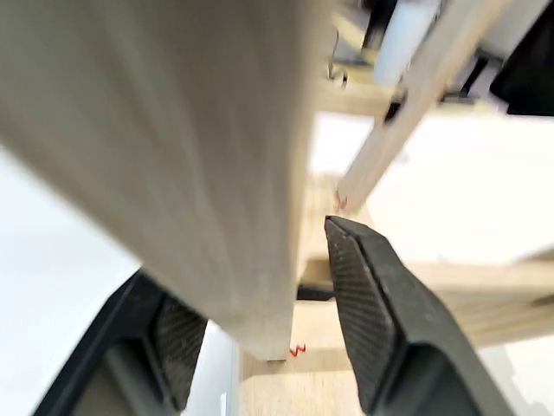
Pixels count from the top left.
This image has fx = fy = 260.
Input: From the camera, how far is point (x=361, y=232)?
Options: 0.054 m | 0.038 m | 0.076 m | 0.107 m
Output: 0.076 m
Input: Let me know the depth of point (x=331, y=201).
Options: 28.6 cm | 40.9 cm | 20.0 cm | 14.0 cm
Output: 28.6 cm
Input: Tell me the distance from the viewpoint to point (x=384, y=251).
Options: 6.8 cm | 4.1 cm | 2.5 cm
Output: 6.8 cm
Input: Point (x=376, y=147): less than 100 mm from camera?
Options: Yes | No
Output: No
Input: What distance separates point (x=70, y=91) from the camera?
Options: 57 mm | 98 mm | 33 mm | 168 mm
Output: 33 mm
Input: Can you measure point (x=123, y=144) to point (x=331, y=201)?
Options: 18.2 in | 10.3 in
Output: 10.3 in
